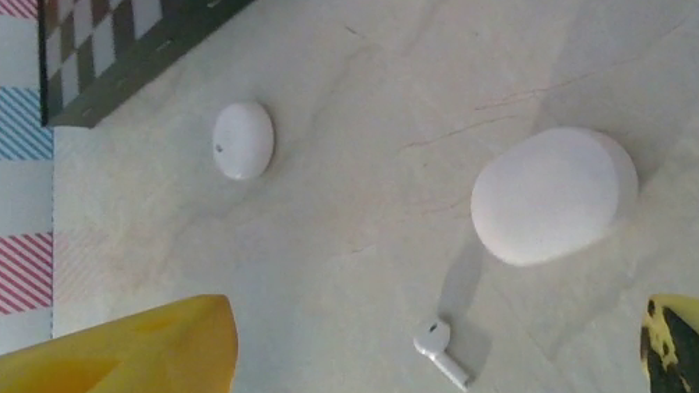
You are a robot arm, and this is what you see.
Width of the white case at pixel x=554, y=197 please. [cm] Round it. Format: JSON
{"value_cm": 4}
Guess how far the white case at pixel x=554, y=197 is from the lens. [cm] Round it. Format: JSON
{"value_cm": 18}
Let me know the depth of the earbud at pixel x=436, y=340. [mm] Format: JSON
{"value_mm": 235}
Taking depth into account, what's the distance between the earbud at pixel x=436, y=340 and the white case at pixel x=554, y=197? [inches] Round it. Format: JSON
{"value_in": 4}
